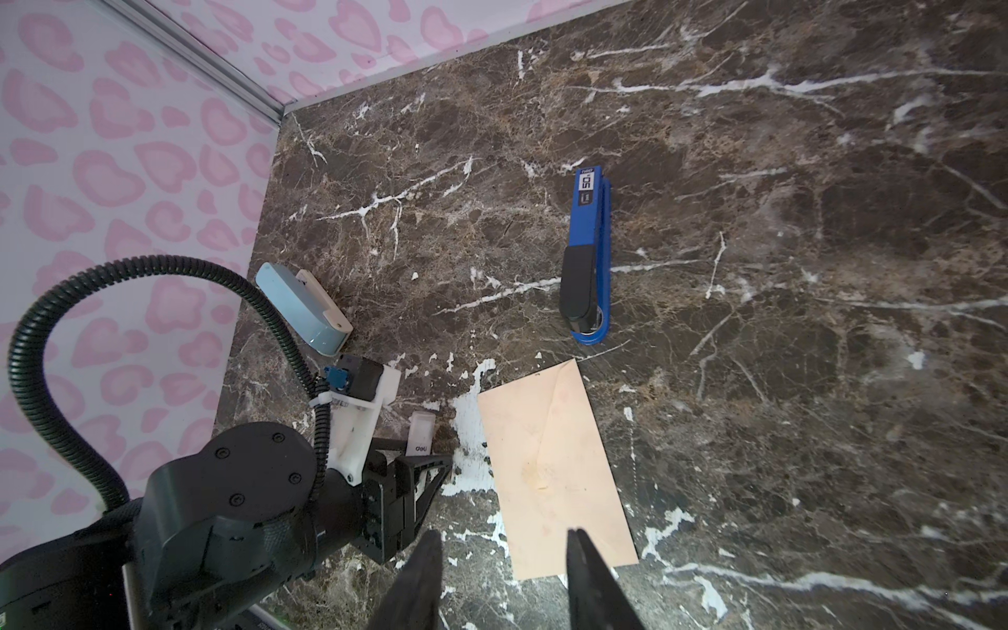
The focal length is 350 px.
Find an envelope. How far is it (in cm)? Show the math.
Pixel: (554, 482)
Edges: (498, 494), (607, 460)
Apparent span = √((607 - 498)² + (494 - 460)²) = 114 px
Real span ≈ 10.9 cm
Depth = focal length · real span / apparent span = 350 · 10.9 / 114 = 33.5 cm
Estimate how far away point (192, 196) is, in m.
0.600
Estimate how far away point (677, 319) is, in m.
0.302
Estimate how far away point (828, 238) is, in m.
0.268
